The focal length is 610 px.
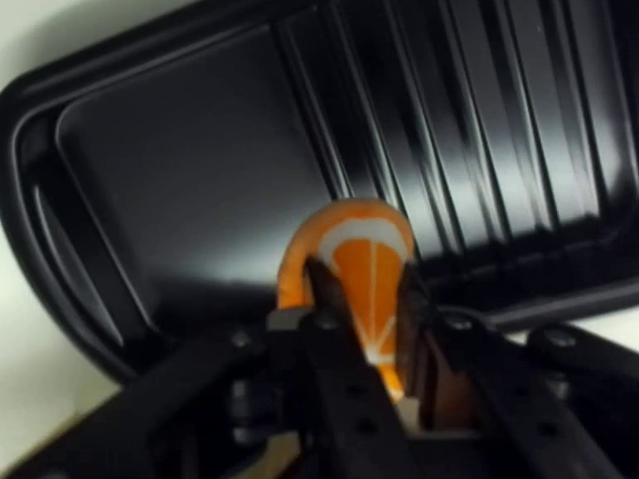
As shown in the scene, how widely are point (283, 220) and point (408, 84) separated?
2.83 inches

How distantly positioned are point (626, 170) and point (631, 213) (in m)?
0.017

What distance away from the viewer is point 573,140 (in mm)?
230

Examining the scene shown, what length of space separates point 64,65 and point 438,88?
0.433ft

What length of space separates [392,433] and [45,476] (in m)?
0.050

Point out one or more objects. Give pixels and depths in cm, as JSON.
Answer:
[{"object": "black tray", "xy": [189, 158], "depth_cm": 23.9}, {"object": "orange-slice toy", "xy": [371, 266], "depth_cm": 16.0}]

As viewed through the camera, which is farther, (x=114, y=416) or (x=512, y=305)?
(x=512, y=305)

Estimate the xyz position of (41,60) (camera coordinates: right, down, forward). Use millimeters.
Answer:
(-109, -70, 226)

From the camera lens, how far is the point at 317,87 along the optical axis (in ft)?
0.735

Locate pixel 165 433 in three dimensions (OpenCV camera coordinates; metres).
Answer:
(-0.024, 0.030, 0.094)

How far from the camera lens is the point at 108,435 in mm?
91

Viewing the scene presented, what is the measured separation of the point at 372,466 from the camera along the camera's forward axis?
82 millimetres

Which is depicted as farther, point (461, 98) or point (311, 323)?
point (461, 98)

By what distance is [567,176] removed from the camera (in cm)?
23.6

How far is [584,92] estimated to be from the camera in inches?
8.76

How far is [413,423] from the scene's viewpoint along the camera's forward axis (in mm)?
136

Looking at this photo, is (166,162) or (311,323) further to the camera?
(166,162)

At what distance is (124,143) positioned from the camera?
23.7 cm
